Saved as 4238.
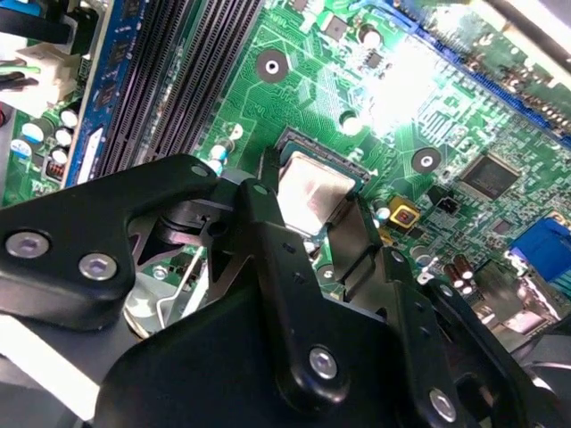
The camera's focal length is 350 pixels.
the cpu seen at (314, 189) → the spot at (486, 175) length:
7.5 centimetres
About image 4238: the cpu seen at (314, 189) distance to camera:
15.1 centimetres
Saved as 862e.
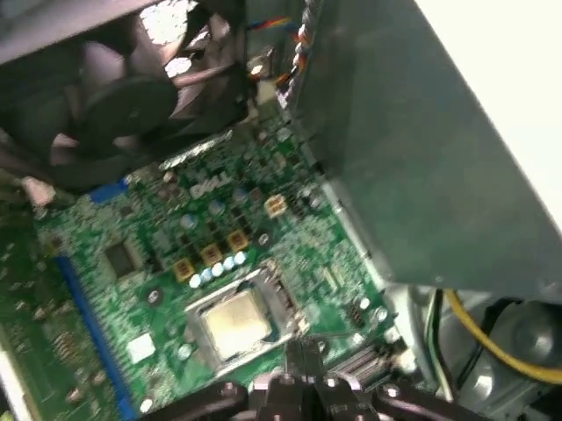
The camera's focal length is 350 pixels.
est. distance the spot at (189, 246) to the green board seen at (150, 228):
2.7 centimetres
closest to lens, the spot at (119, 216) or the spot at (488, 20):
The spot at (488, 20)
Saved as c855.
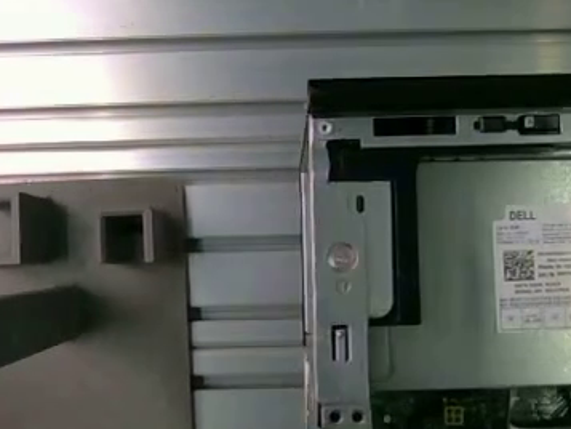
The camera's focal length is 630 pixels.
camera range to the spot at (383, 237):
20.0 centimetres
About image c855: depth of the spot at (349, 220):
20.0 centimetres
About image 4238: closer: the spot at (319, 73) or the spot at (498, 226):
The spot at (319, 73)
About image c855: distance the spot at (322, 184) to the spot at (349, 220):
1.4 centimetres
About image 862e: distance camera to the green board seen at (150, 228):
21.7 centimetres
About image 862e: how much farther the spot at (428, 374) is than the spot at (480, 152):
12.3 centimetres
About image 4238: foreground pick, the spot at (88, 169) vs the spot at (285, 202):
The spot at (88, 169)
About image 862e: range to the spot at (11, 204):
18.4 centimetres
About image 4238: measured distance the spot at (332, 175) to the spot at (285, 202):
2.4 centimetres
